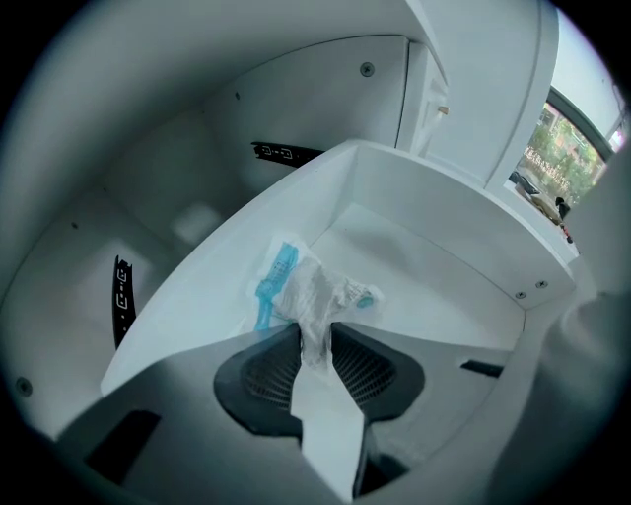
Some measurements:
Query: Which lies at a shorter distance from the camera: the white desk drawer at [444, 266] or the point at [295, 135]?
Result: the white desk drawer at [444, 266]
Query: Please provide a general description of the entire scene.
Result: A gripper with two dark, ribbed fingers is positioned over an open white drawer, where it meets a crumpled, translucent plastic item with blue parts. White panels surround the drawer, two of them bearing black strips with white markings. A brighter area with greenery is visible at the upper right.
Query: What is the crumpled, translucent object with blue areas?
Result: It appears to be a piece of clear plastic packaging with blue printing or contents.
Query: Depth of the point at [377, 185] from the viewer (centimeters)?
Result: around 16.2 cm
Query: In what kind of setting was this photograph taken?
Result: The photograph shows the inside of a white piece of furniture, with an open compartment resembling a drawer.
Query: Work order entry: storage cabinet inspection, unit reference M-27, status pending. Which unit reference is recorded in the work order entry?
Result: The recorded unit reference is M-27.
